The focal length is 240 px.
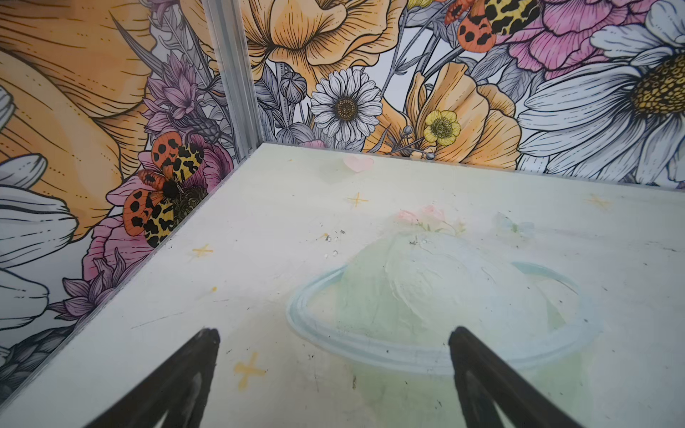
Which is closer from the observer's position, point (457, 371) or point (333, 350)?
point (457, 371)

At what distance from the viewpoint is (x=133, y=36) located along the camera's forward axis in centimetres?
26.4

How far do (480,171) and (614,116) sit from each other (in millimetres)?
186

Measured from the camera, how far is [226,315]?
0.696ft

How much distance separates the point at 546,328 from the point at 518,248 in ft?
0.286

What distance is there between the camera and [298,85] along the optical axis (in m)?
0.429

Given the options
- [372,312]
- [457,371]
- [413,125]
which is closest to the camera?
[457,371]

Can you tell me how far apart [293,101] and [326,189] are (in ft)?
0.646

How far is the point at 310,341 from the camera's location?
0.197 meters

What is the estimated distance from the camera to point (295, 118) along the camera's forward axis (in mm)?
467

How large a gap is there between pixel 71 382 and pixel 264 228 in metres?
0.185

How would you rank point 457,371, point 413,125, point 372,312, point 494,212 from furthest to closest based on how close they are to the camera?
point 413,125, point 494,212, point 372,312, point 457,371

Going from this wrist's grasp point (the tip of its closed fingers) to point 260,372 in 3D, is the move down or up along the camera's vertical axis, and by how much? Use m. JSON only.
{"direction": "down", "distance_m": 0.065}

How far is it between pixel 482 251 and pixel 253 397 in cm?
25.4

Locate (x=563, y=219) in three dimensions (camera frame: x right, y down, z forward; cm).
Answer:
(28.7, 1.5, 30.1)

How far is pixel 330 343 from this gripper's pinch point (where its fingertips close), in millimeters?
114

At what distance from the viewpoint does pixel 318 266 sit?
25.0cm

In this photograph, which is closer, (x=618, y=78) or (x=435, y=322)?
(x=435, y=322)

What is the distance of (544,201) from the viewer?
0.329 meters

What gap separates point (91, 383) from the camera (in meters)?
0.175

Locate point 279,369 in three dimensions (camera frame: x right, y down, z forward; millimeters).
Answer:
(-41, 115, 181)

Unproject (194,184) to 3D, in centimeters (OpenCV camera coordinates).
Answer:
(-22.1, -3.3, 38.0)

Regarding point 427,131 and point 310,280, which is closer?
point 310,280

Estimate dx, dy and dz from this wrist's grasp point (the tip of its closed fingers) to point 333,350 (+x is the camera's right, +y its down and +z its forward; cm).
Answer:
(0.0, 5.6, 9.7)

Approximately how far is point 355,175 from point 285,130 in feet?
0.644

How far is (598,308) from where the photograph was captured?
0.216 meters

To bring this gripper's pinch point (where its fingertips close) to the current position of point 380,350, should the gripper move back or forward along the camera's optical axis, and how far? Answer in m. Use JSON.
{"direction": "forward", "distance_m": 0.097}
